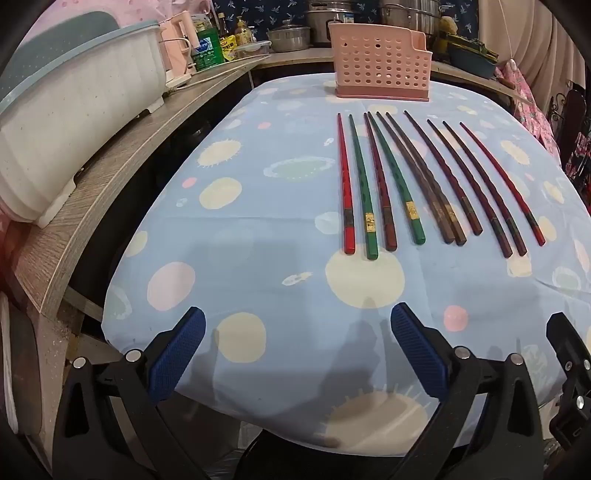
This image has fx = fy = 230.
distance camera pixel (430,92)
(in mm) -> 359mm
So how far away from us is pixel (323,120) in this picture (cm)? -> 28.9cm
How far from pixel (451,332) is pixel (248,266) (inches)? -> 5.9in
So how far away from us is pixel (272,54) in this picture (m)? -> 0.700m
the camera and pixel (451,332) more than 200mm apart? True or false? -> False
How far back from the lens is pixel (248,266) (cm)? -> 16.4cm
